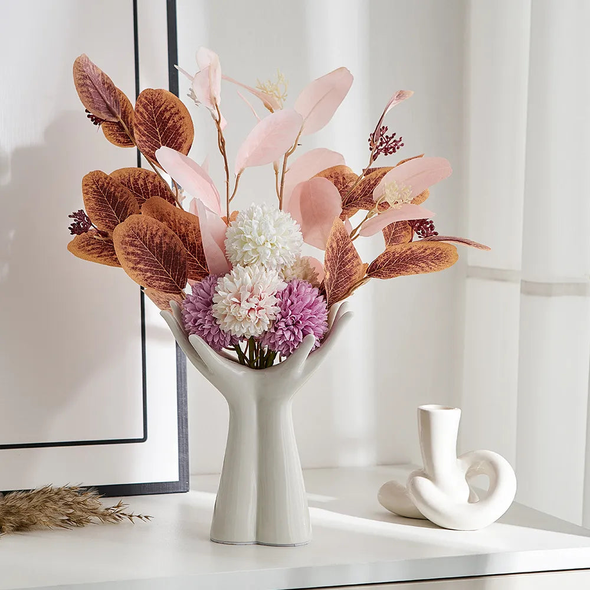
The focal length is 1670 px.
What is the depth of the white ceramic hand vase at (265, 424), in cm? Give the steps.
Opposite edges: (172, 301), (307, 543)
Physical size ≈ 24.4 cm
Apparent size = √((307 − 172)² + (543 − 301)²) = 277 px
Depth = focal length × physical size / apparent size = 1670 × 24.4 / 277 = 147.1 cm
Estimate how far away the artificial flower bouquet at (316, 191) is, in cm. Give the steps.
Opposite edges: (67, 246), (487, 246)
Physical size ≈ 37.0 cm
Apparent size = 487 − 67 = 420 px
Depth = focal length × physical size / apparent size = 1670 × 37.0 / 420 = 147.1 cm
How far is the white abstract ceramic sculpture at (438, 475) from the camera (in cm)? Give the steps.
Opposite edges: (419, 442), (516, 488)
Physical size ≈ 9.9 cm
Apparent size = √((516 − 419)² + (488 − 442)²) = 107 px
Depth = focal length × physical size / apparent size = 1670 × 9.9 / 107 = 154.5 cm
